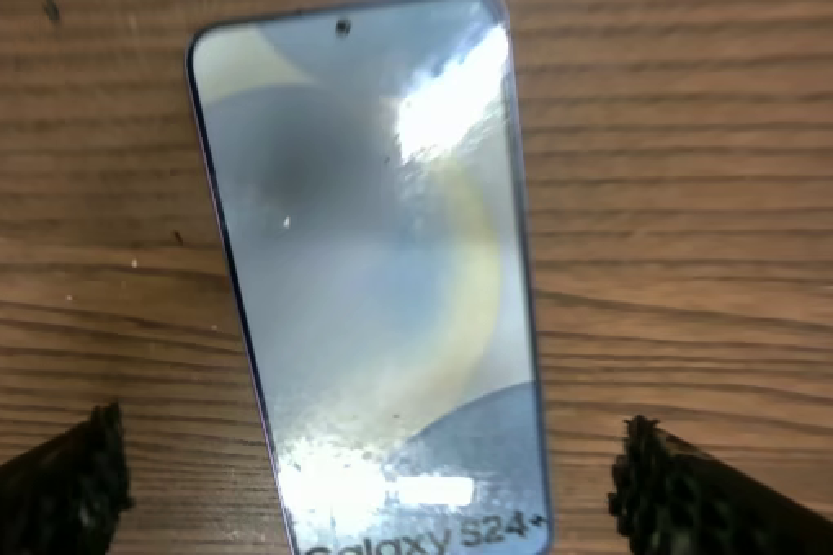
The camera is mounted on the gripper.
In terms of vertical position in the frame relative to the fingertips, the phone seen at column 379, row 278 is further up.
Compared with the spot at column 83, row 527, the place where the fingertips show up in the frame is higher.
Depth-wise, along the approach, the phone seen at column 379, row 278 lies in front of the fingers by 0.05 m.
